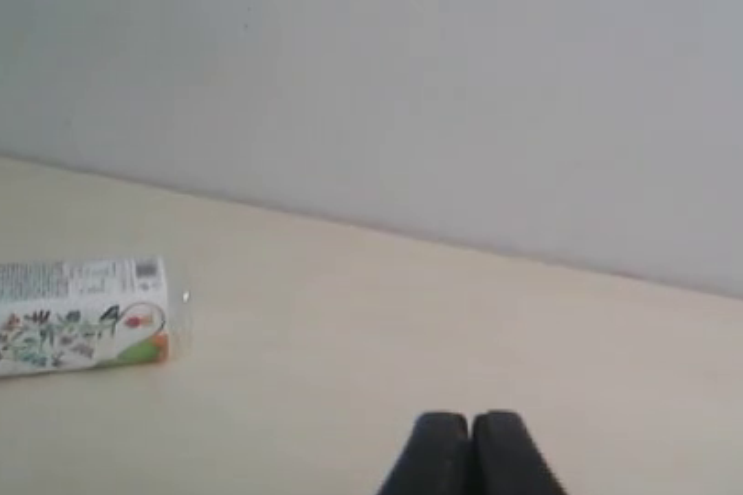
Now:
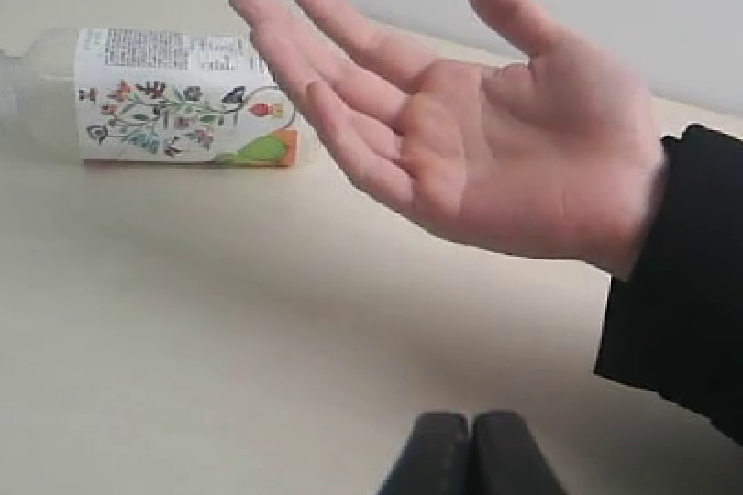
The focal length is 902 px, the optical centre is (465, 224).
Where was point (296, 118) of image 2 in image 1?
[165, 324]
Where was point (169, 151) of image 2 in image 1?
[56, 363]
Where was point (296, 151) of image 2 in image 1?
[168, 349]
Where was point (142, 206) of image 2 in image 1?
[34, 416]
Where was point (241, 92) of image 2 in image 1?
[116, 310]
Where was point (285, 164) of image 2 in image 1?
[160, 359]
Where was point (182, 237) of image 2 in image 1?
[70, 441]
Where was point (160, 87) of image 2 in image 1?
[45, 314]
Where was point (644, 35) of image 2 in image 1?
[469, 202]
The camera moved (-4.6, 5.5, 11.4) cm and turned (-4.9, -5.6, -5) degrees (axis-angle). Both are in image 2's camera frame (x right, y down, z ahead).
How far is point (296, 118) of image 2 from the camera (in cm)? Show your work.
Match in image 1: (165, 324)
Lens distortion: small
Corrected for the turn = (165, 324) rotated by (4.9, 5.6, 5) degrees = (257, 223)
Parallax in y = 223 − 118 = 105 px
Pixels from centre = 223 − 224 = -1 px
Depth = (focal length × move down − pixels from centre × move ahead) / parallax = (902 × 5.5 − (-1) × 11.4) / 105 = (4961 − (-11.4)) / 105 = 4972.4 / 105 = 47.4 cm
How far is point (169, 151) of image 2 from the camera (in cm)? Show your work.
Match in image 1: (56, 363)
Lens distortion: small
Corrected for the turn = (56, 363) rotated by (4.9, 5.6, 5) degrees = (154, 250)
Parallax in y = 250 − 151 = 99 px
Pixels from centre = 250 − 224 = 26 px
Depth = (focal length × move down − pixels from centre × move ahead) / parallax = (902 × 5.5 − 26 × 11.4) / 99 = (4961 − 296.4) / 99 = 4664.6 / 99 = 47.1 cm
